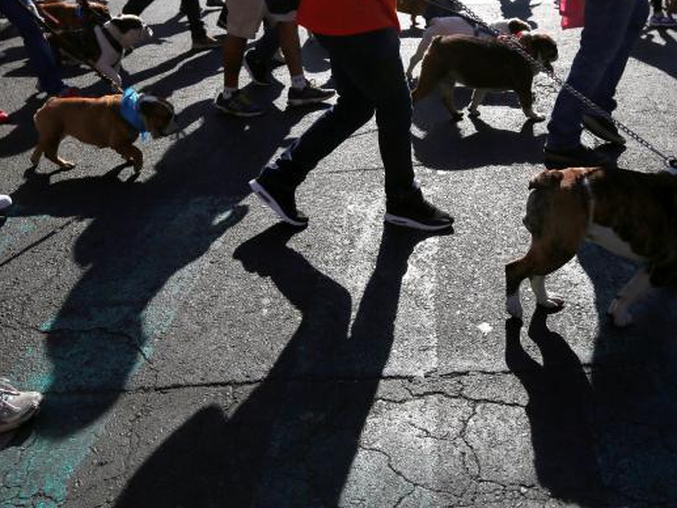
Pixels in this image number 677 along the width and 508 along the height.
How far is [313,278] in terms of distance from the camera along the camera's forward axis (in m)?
3.98

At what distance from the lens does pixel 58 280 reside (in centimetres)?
417

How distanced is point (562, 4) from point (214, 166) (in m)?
2.85

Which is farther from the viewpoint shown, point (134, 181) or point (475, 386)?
point (134, 181)

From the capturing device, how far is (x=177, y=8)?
11789mm

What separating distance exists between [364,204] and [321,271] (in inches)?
35.0

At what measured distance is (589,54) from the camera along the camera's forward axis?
4.61 metres

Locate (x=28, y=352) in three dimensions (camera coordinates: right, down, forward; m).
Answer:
(-1.49, 0.48, 3.56)

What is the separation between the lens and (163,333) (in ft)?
11.9

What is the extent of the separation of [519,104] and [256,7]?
8.50 ft

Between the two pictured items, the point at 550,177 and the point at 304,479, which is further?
the point at 550,177

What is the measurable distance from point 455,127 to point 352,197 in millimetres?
1704

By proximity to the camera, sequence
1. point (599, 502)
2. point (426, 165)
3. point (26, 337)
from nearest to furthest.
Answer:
point (599, 502), point (26, 337), point (426, 165)

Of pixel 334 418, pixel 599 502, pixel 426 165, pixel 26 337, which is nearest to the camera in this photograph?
pixel 599 502

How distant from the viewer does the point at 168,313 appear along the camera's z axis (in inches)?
149

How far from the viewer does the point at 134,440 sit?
9.62 feet

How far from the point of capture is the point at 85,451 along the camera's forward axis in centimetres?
291

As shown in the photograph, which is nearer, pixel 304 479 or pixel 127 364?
pixel 304 479

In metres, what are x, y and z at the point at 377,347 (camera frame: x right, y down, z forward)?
(0.19, 0.45, 3.36)

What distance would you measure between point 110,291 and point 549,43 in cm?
430

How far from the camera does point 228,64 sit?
6467mm

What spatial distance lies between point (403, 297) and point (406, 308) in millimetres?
108

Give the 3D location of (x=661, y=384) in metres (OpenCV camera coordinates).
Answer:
(1.40, 0.56, 2.95)
